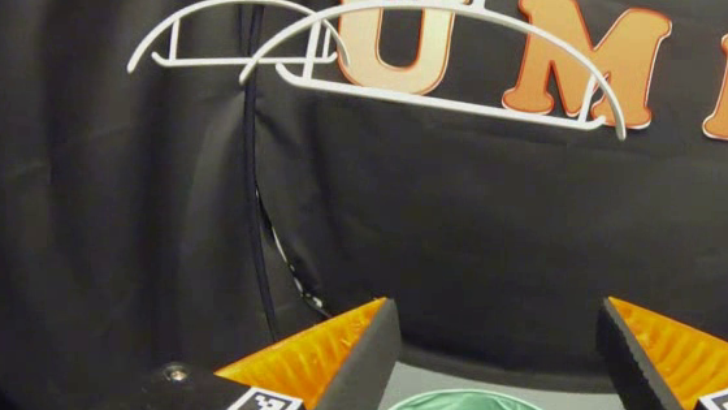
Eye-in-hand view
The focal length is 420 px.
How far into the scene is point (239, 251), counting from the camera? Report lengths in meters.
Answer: 1.144 meters.
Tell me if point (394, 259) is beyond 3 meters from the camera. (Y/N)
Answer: N.
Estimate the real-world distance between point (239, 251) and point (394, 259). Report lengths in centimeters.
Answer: 44.2 centimeters.
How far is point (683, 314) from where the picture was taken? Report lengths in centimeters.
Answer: 94.6 centimeters.
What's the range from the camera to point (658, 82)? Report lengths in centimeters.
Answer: 69.4 centimeters.
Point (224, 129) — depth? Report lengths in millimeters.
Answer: 1016 millimeters.
